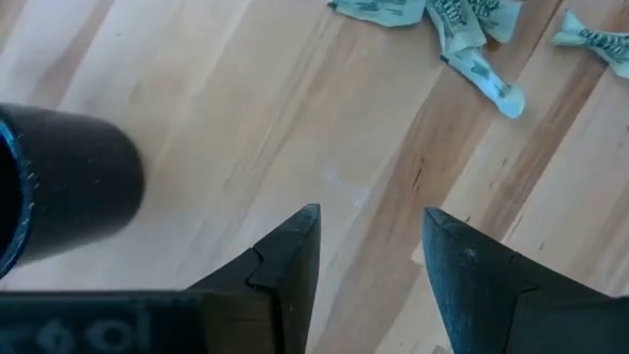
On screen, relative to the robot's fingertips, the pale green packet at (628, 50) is higher.
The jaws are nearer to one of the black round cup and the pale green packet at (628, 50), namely the black round cup.
